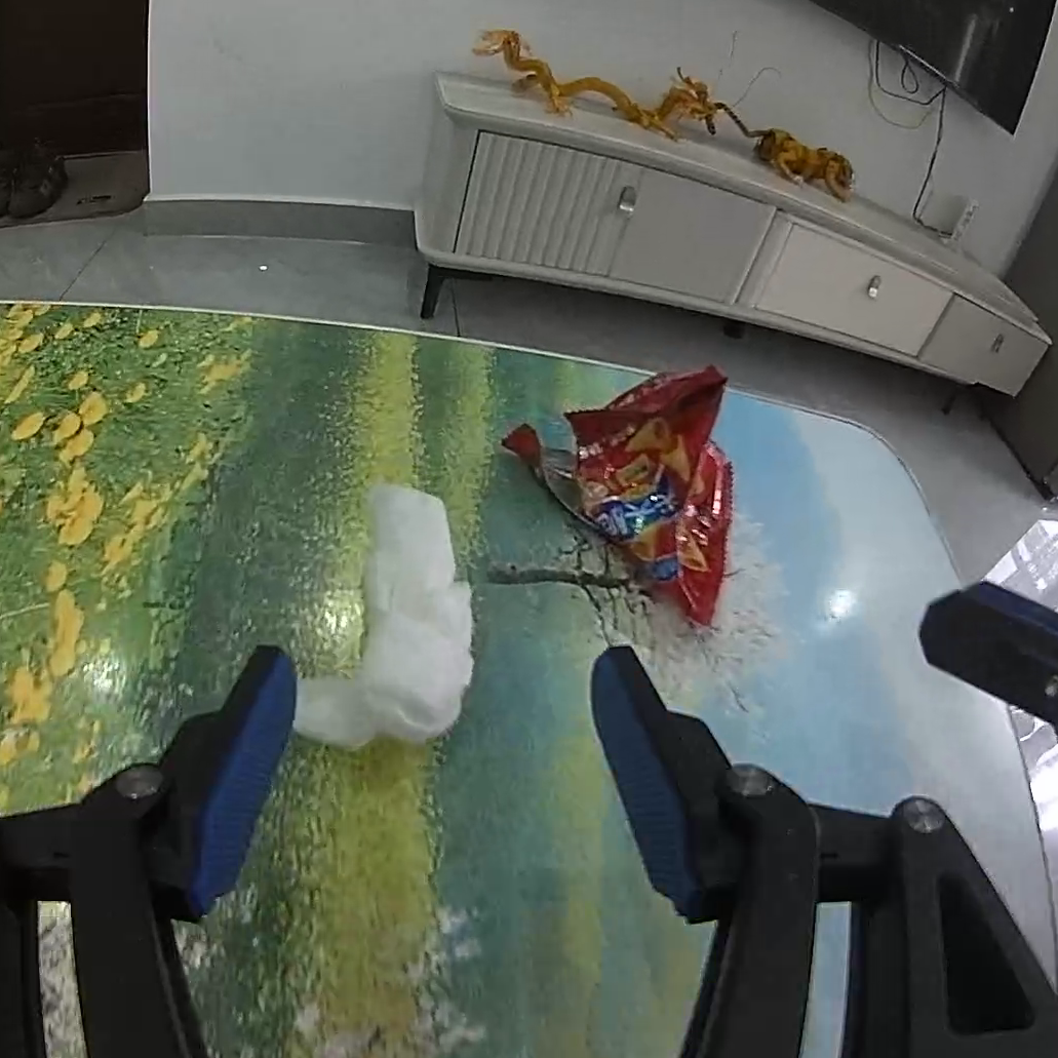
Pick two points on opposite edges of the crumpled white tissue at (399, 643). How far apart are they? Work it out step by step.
True size ≈ 6.7 cm
Opposite edges: (361, 747), (447, 516)
Size in the image = √((447 - 361)² + (747 - 516)²) = 246 px
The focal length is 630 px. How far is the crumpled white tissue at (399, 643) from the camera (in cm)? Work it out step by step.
Depth = focal length × true size / size in the image = 630 × 6.7 / 246 = 17.2 cm
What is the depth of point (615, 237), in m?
1.026
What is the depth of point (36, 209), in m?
1.265
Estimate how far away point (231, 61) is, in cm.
98.4
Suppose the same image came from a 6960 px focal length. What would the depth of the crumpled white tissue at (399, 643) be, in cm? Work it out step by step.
Depth = focal length × true size / size in the image = 6960 × 6.7 / 246 = 189.6 cm
